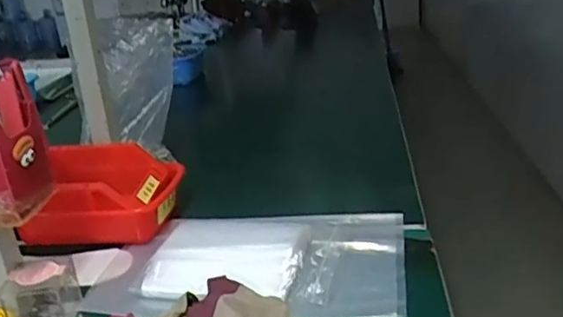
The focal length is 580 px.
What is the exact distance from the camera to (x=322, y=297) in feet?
1.803

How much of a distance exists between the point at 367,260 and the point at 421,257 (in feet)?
0.199

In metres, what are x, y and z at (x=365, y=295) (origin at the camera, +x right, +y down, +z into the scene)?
(0.083, 0.135, 0.573)

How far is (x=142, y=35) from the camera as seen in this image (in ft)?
2.871

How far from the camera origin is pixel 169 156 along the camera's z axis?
2.962 feet

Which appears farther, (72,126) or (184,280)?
(72,126)

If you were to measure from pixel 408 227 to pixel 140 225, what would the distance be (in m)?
0.316

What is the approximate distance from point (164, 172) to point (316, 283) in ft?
1.006

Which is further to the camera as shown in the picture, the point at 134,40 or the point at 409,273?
the point at 134,40

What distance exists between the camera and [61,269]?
1.851ft

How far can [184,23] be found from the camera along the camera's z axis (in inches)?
77.94

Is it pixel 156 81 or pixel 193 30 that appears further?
pixel 193 30

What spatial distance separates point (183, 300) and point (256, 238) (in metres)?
0.103

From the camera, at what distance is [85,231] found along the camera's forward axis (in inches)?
27.61

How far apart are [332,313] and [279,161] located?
0.857 metres

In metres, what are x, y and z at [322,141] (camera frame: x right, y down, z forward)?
(0.090, -0.037, 1.289)

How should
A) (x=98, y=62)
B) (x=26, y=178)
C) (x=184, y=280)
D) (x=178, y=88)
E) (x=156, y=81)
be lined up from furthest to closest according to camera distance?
(x=178, y=88), (x=156, y=81), (x=98, y=62), (x=184, y=280), (x=26, y=178)

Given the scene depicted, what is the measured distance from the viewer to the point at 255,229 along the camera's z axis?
63.3 cm

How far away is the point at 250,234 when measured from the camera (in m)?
0.621

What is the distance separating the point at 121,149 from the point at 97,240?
0.120m

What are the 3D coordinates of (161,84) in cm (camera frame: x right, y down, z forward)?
(-18.4, -11.3, 89.7)

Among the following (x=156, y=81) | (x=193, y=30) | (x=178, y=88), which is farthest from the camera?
(x=193, y=30)

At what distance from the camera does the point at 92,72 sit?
2.609 feet
